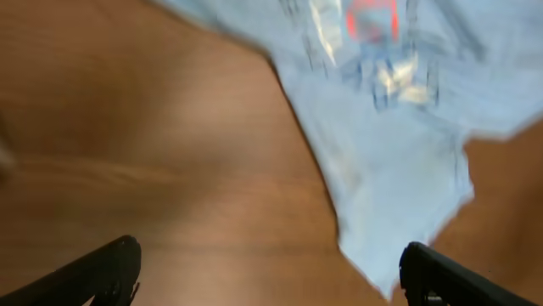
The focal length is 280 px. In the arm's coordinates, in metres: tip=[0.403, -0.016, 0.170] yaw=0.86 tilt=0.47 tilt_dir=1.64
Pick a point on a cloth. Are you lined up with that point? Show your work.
Cloth: pixel (413, 77)
Going straight down, the gripper lands at: (207, 165)
Offset right in the picture: about 0.246 m
Offset up in the picture: about 0.096 m
Picture right, in the arm's axes = (cos(yaw), sin(yaw)) = (cos(0.86), sin(0.86)) = (0.652, 0.758)
Picture up, in the arm's axes = (-sin(yaw), cos(yaw)) = (-0.758, 0.652)
Move = offset right * picture right + offset up * picture up = 0.246 * (0.652, 0.758) + 0.096 * (-0.758, 0.652) = (0.088, 0.249) m
New position = tip + move = (0.403, -0.016) + (0.088, 0.249) = (0.491, 0.233) m
Length of the move = sqrt(0.088^2 + 0.249^2) = 0.264 m
Lined up (within 0.02 m)? 0.264 >= 0.02, so no
